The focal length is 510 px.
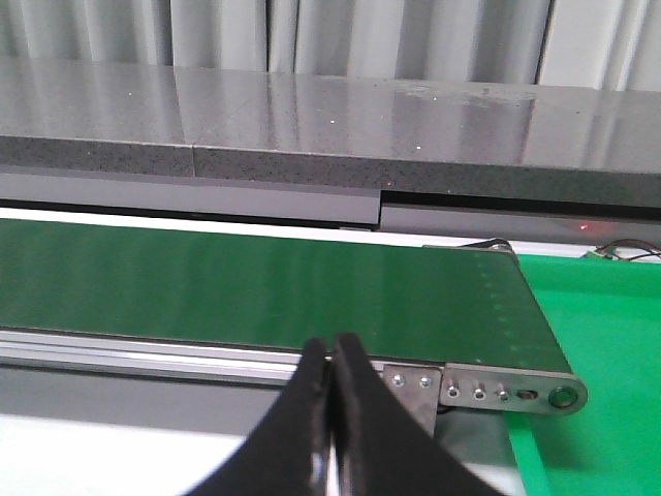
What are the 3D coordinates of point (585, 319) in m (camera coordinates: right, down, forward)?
(0.232, 0.075, 0.462)

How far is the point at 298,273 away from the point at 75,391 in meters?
0.179

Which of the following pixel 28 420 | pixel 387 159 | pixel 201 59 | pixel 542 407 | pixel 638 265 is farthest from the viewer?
pixel 201 59

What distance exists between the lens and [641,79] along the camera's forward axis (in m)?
1.105

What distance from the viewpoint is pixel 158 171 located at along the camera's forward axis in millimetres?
609

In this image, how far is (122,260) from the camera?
395 mm

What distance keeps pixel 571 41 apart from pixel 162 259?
1.038 meters

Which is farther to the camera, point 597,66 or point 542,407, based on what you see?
point 597,66

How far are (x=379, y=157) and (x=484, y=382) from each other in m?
0.338

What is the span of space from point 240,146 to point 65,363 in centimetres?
34.7

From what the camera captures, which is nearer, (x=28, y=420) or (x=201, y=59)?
(x=28, y=420)

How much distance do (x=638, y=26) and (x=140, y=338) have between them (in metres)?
1.159

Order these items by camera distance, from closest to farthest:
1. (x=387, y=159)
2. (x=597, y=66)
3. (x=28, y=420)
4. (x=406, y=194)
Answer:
(x=28, y=420) < (x=387, y=159) < (x=406, y=194) < (x=597, y=66)

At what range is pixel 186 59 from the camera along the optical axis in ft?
3.990

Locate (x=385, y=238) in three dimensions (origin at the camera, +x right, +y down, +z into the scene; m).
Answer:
(0.071, 0.003, 0.614)

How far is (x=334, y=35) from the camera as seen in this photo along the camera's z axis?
46.59 inches

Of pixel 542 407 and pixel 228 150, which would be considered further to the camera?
pixel 228 150

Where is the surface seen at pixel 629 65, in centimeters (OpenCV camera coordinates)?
(63.6, -35.8, 107.9)

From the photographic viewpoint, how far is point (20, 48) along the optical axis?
4.075 ft

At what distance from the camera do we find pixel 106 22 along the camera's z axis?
120.3 centimetres

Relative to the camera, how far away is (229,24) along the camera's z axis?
1.162 meters

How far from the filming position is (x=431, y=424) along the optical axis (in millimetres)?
312

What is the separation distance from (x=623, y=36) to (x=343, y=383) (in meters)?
1.236
